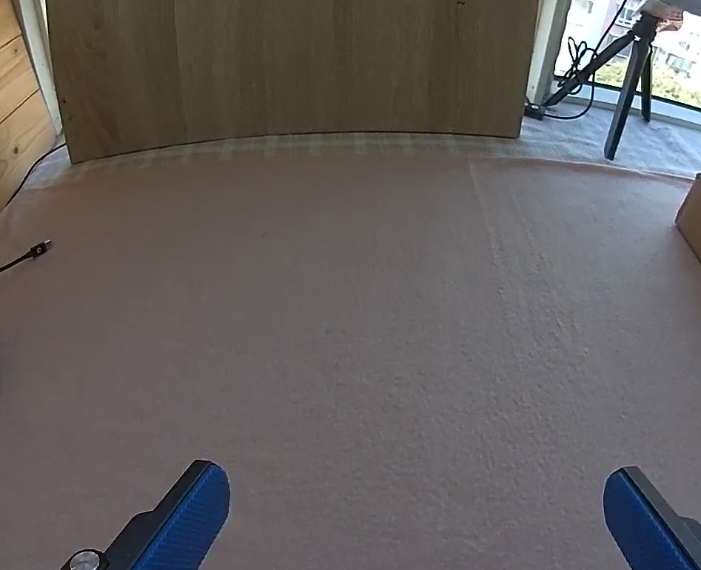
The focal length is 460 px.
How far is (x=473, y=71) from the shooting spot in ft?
1.438

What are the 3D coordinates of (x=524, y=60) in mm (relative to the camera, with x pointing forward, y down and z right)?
(426, -250, 178)

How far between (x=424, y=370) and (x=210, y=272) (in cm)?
18.1

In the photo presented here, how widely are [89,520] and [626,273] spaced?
435mm

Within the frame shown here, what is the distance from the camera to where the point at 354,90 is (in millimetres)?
457

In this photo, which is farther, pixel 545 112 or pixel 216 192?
pixel 545 112

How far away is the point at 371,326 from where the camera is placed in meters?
0.303

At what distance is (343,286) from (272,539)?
18.1cm

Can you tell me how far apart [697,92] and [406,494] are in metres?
0.781

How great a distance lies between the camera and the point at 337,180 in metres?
0.421

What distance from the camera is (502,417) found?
253 mm

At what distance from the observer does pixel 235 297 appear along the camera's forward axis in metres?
0.326

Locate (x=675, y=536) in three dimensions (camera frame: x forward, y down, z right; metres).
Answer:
(0.061, 0.048, 0.061)

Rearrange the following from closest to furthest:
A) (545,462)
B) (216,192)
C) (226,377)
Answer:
(545,462) < (226,377) < (216,192)

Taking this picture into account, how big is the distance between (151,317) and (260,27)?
30.9cm

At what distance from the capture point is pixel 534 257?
0.343 meters

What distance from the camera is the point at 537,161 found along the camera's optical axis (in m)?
0.440

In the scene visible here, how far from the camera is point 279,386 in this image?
274mm

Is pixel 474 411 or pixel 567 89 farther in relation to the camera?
pixel 567 89

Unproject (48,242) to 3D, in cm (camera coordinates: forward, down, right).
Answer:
(38.2, -5.0, -30.4)

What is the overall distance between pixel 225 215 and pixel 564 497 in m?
0.344

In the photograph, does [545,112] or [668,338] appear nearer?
[668,338]

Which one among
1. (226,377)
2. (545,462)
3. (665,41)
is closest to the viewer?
(545,462)
